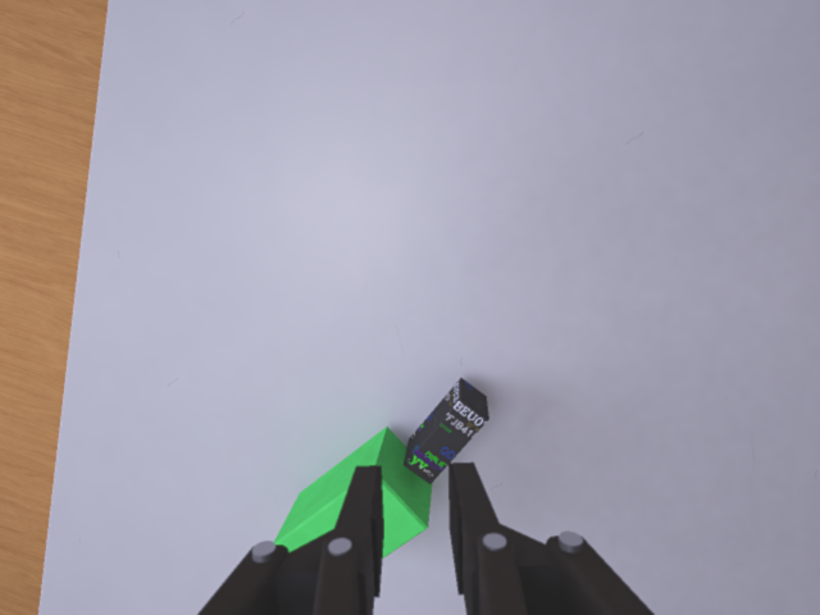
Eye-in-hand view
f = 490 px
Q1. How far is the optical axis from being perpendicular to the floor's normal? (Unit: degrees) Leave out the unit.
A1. 75

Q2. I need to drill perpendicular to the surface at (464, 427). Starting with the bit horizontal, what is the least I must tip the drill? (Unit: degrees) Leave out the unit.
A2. 90

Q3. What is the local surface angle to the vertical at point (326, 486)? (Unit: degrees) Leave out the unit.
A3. 0

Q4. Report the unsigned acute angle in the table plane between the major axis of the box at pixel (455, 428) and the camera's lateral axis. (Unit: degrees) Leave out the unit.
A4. 53

